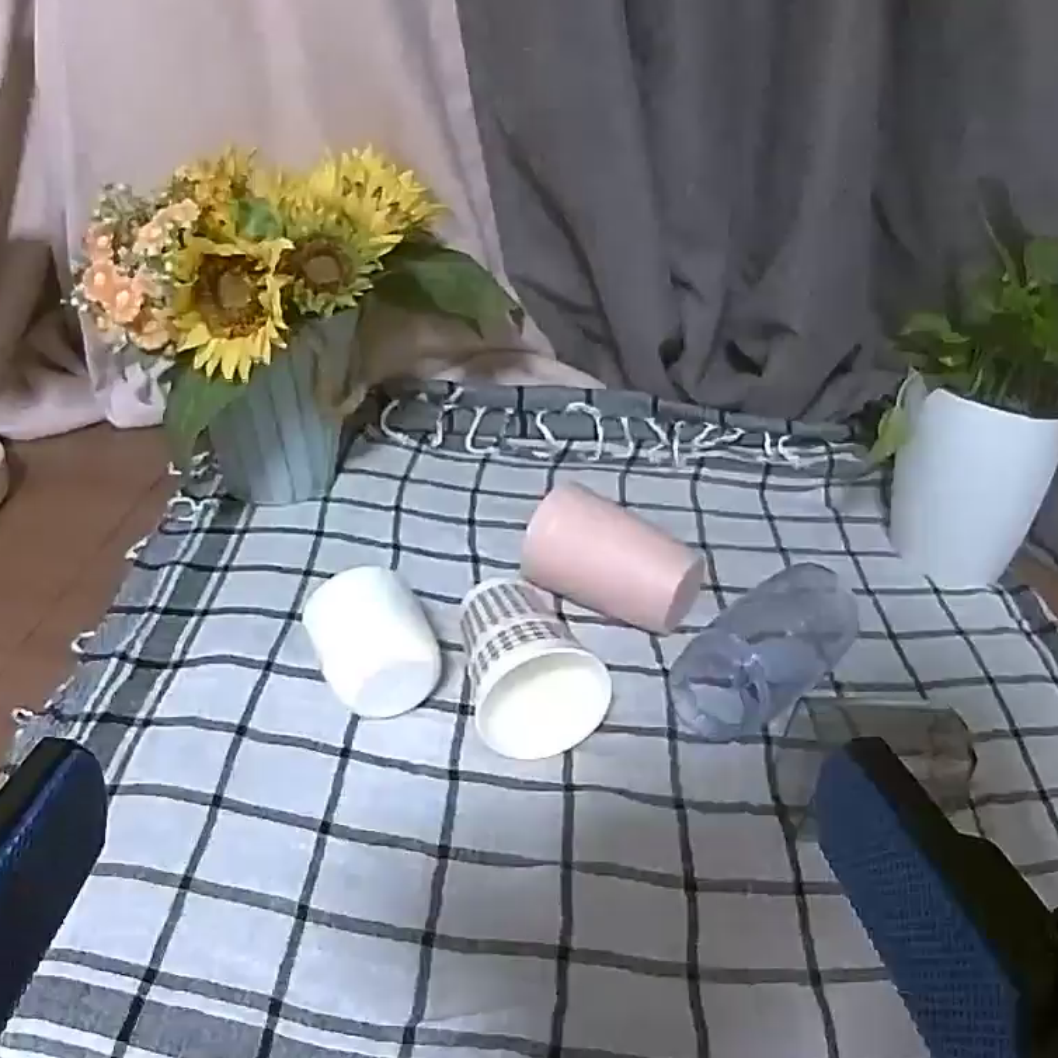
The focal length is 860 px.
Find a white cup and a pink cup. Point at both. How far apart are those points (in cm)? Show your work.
White cup: at (376, 646), depth ≈ 44.7 cm
Pink cup: at (608, 554), depth ≈ 53.3 cm
Difference in the image plane ≈ 14.3 cm
Depth difference = 53.3 - 44.7 = 8.6 cm
Total distance = √(difference in the image plane² + depth difference²) = √(14.3² + 8.6²) = 16.7 cm
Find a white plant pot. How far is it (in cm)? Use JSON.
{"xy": [977, 472], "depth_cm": 53.7}
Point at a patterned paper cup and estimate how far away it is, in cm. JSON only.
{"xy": [533, 668], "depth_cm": 43.4}
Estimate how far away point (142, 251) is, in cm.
51.9
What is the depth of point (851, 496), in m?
0.706
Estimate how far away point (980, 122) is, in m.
0.547
